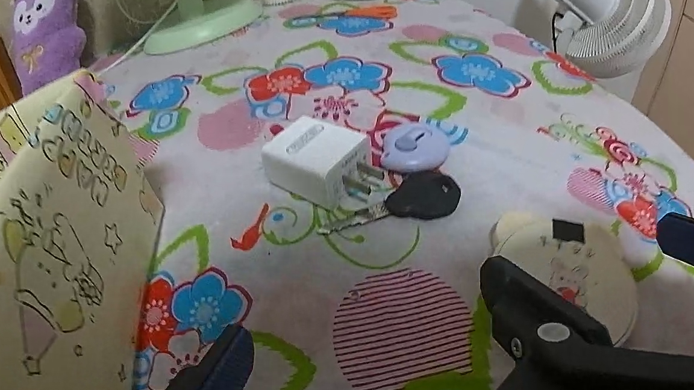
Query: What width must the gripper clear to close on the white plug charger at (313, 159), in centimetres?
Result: 5.2 centimetres
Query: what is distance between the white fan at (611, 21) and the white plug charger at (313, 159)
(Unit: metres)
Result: 0.684 metres
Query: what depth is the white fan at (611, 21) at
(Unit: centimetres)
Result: 52.1 centimetres
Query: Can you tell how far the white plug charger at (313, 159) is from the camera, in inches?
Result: 6.9 inches
